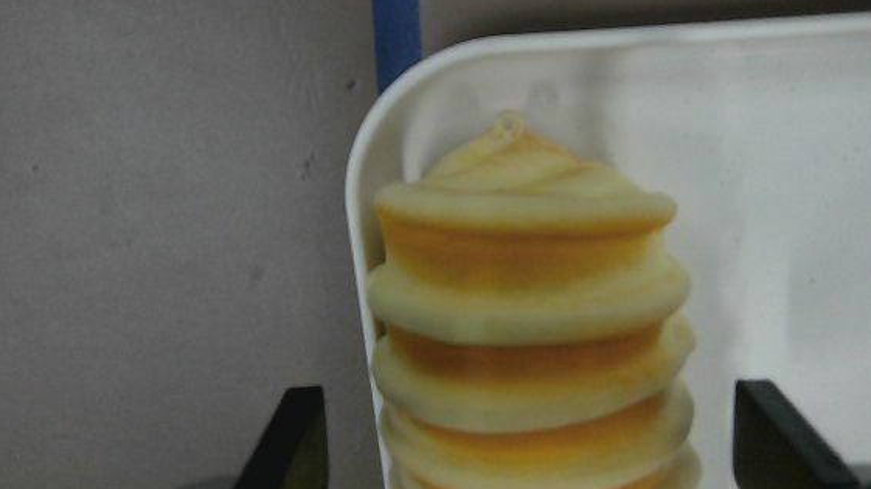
Up/down to aim the gripper at the bread at x=525, y=298 (camera frame): Up
